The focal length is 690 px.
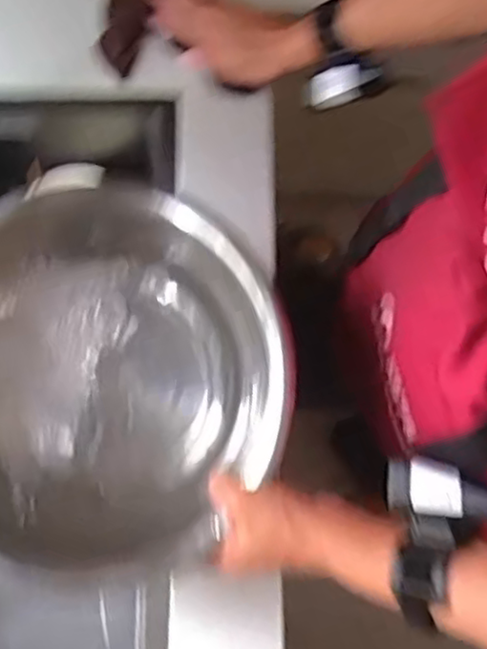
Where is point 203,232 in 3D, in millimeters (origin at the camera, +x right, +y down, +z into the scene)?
(-35, -81, 587)

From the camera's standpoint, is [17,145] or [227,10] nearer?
[227,10]

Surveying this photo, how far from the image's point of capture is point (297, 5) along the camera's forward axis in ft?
2.747

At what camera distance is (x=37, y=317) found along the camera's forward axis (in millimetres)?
660

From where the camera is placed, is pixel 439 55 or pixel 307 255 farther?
pixel 307 255

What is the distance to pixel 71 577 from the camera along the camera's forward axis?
545 mm

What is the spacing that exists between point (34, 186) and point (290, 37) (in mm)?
373

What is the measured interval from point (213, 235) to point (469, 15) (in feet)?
0.853

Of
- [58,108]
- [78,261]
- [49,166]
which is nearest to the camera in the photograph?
[78,261]

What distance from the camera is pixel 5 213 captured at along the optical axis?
0.570 meters

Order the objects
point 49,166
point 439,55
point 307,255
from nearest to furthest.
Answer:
point 439,55 < point 49,166 < point 307,255

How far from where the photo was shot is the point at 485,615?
0.428 meters

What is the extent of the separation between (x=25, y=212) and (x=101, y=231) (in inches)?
3.27

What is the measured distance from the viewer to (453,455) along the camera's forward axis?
1.565 ft

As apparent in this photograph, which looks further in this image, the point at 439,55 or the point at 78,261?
the point at 78,261

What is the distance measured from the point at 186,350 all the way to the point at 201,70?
0.978ft

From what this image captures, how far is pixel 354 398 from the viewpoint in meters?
1.057

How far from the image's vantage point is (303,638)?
1.273m

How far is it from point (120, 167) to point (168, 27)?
19.5 cm

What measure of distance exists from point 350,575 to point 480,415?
13.5cm

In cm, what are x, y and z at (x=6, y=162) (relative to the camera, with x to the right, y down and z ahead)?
(-29.1, -19.9, 79.7)

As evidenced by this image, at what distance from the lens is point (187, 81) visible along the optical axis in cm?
71.0

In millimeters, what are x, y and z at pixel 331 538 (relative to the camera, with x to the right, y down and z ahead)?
(57, 140, 492)
